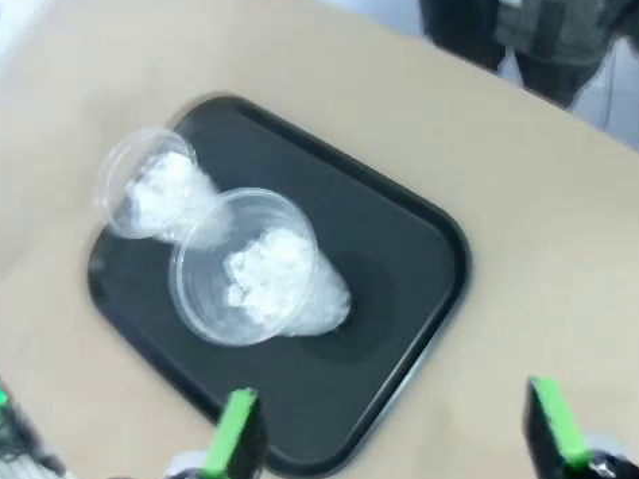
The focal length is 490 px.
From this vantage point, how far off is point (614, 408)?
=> approximately 307 mm
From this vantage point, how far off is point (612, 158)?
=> approximately 358 mm
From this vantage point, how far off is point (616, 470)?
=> approximately 82 mm
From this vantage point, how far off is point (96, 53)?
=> approximately 623 mm
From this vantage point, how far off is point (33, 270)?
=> approximately 558 mm
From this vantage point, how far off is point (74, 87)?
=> approximately 621 mm
